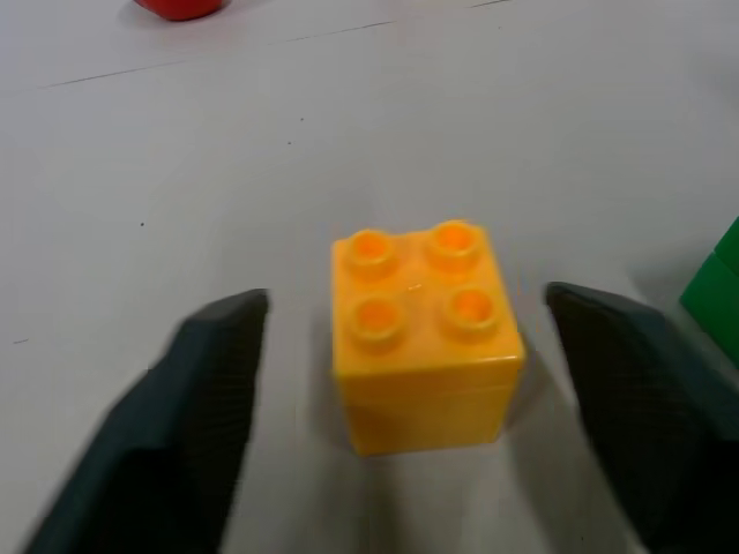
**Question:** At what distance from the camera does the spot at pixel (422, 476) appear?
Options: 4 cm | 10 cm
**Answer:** 10 cm

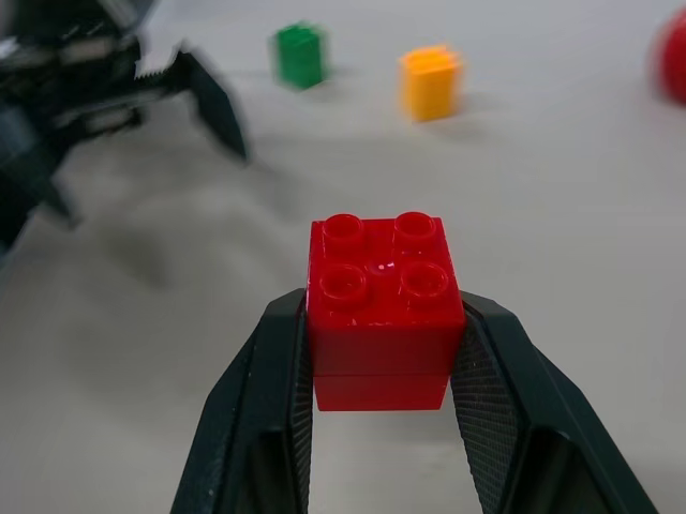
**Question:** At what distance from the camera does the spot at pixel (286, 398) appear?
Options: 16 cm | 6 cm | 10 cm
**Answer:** 6 cm

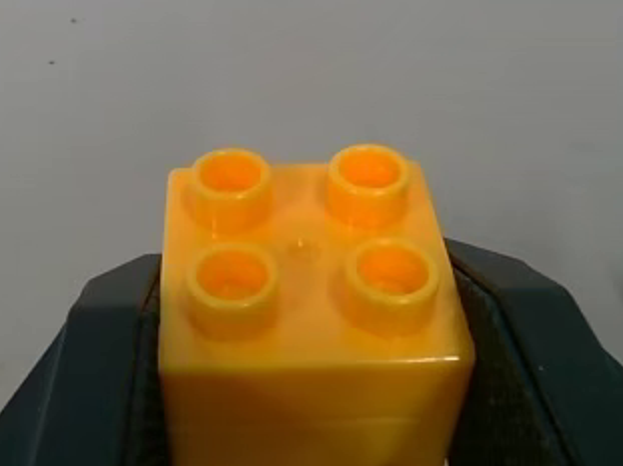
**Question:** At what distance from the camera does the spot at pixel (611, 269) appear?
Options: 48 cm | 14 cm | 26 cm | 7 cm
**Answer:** 14 cm

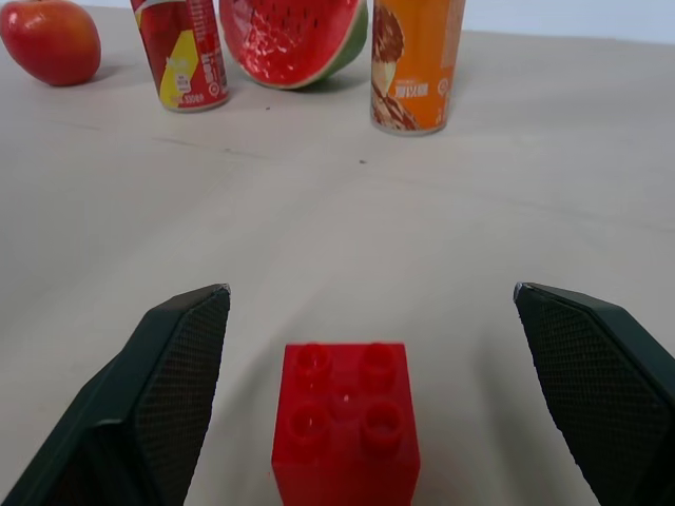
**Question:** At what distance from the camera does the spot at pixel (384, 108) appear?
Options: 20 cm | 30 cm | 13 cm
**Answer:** 30 cm

